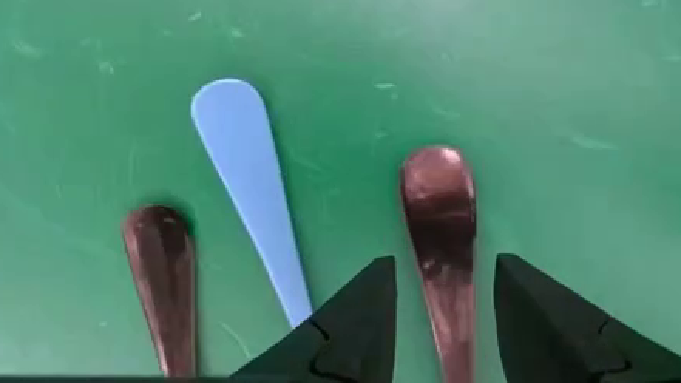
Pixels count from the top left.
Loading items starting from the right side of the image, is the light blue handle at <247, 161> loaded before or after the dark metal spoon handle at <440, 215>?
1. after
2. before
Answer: 1
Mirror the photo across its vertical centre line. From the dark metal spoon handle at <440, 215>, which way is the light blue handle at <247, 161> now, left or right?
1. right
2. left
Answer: 1
